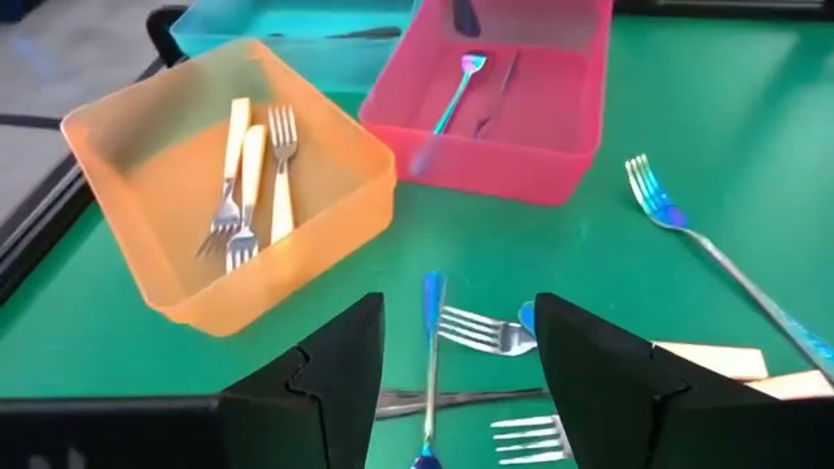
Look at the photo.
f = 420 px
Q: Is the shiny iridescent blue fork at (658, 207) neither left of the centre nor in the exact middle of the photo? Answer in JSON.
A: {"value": "yes"}
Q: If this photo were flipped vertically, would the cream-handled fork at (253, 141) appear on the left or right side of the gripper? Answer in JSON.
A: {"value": "left"}
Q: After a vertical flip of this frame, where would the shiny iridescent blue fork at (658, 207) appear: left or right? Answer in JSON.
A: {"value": "right"}
